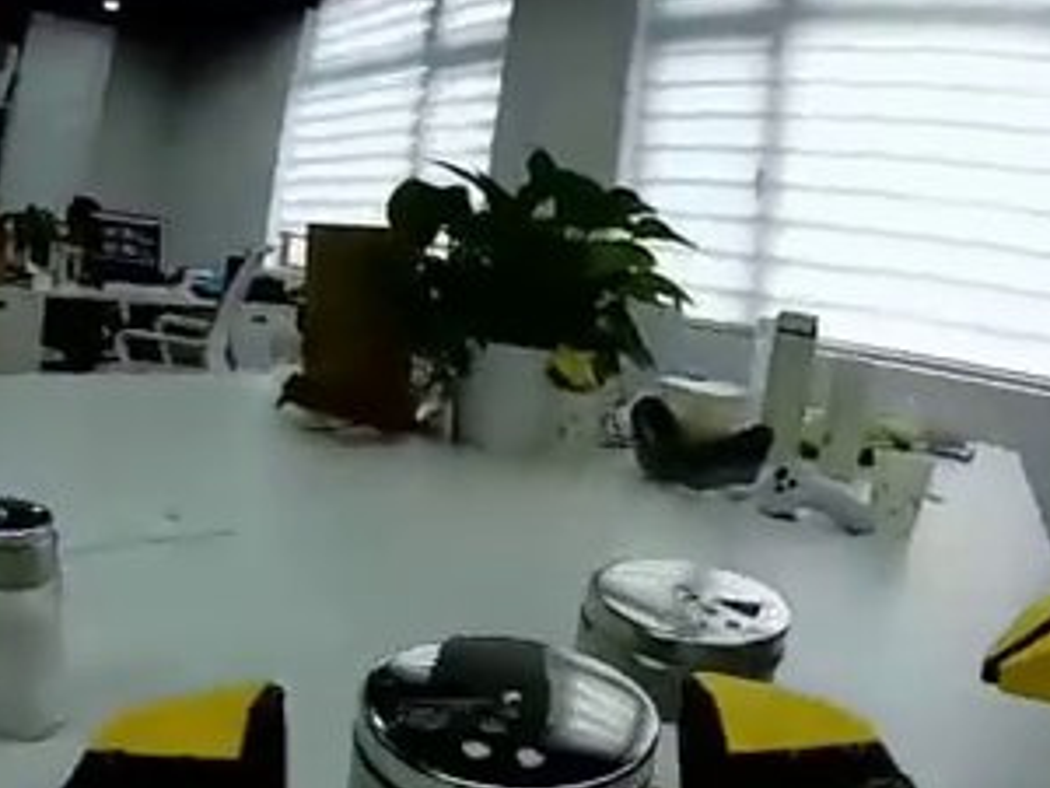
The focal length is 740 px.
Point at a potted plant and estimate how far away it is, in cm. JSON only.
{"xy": [530, 274], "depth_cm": 85.9}
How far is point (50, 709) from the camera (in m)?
0.227
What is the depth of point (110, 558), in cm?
40.3
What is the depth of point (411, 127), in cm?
346.1
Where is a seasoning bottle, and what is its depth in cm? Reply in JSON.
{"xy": [1, 537], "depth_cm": 21.3}
